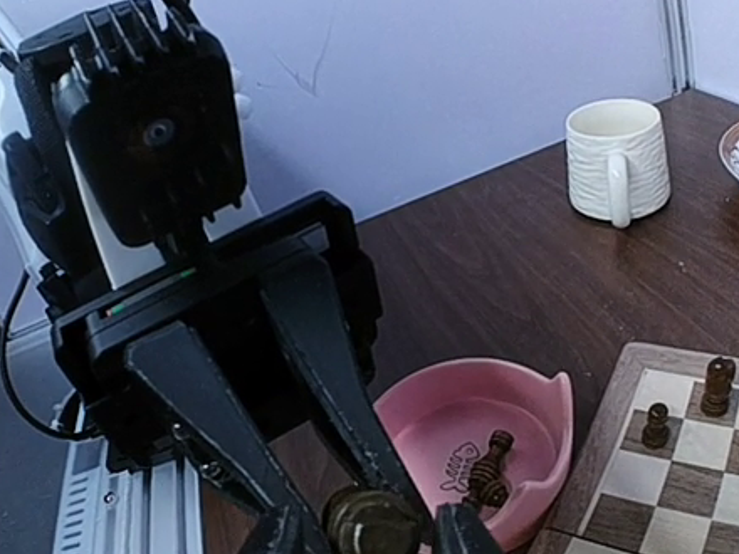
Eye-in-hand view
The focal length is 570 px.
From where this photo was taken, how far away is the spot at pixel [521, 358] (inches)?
15.8 in
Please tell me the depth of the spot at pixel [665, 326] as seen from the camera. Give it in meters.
0.376 m
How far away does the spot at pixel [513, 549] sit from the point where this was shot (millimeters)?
285 mm
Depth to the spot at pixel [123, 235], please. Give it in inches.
4.9 in
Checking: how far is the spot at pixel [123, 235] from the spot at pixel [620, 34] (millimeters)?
750 mm
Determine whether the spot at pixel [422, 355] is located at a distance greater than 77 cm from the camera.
no
